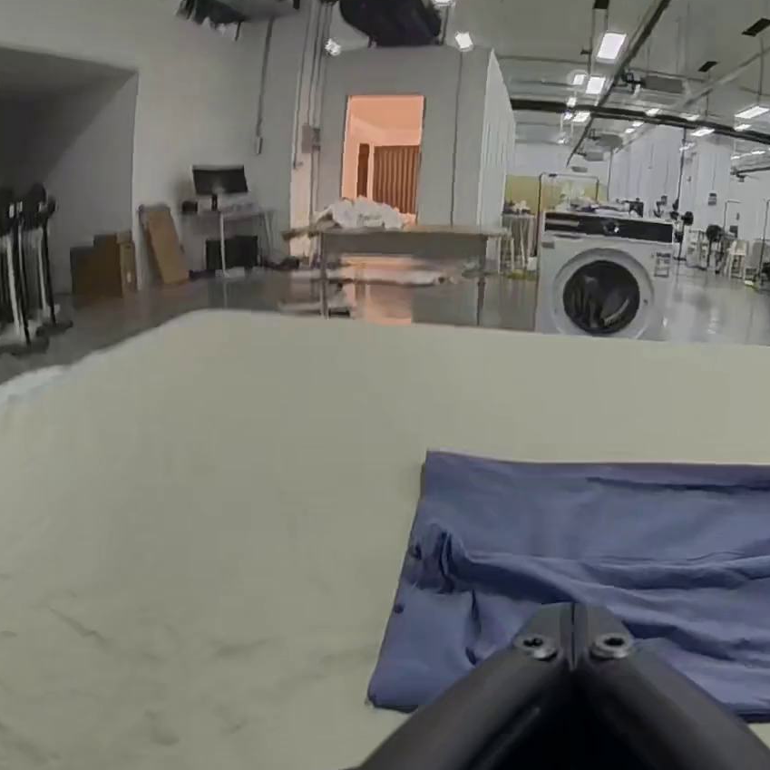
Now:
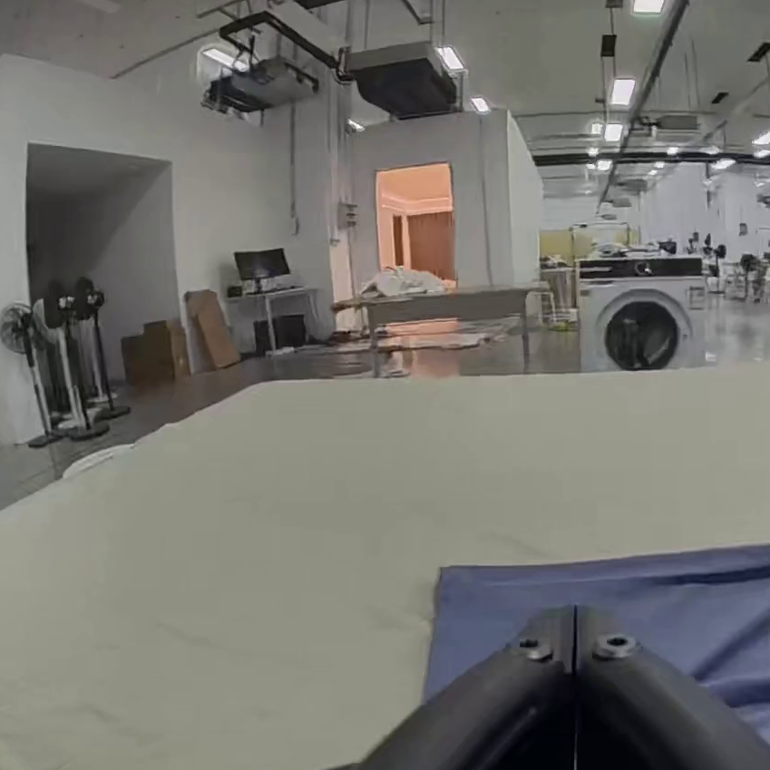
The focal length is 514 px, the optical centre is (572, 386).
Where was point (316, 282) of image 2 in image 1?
[273, 203]
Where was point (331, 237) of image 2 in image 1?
[294, 159]
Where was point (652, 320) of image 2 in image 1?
[613, 280]
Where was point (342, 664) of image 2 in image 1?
[253, 684]
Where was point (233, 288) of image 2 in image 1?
[188, 204]
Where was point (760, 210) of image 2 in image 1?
[732, 183]
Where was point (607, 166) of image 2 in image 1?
[584, 118]
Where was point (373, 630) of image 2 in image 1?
[289, 642]
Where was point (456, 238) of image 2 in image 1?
[421, 174]
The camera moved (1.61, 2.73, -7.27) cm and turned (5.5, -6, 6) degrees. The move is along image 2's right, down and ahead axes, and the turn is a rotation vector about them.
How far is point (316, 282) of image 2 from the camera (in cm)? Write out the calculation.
Same point in image 1: (273, 203)
Lens distortion: too large to triangulate
Depth by eye ≈ 631.6 cm
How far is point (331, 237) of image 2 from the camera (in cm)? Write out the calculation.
Same point in image 1: (294, 159)
Lens distortion: too large to triangulate
Depth by eye ≈ 629.9 cm
